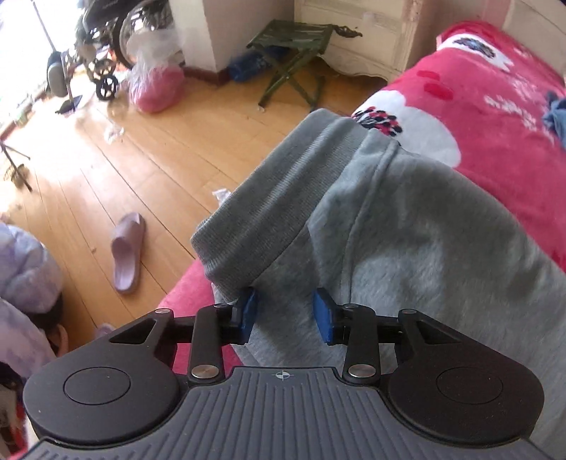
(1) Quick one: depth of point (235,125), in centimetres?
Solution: 92.2
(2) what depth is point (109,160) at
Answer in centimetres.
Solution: 88.4
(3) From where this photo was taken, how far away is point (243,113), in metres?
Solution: 0.955
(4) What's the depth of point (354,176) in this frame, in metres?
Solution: 0.150
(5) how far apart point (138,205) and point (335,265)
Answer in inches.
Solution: 32.1
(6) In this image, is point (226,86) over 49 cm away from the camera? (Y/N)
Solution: Y
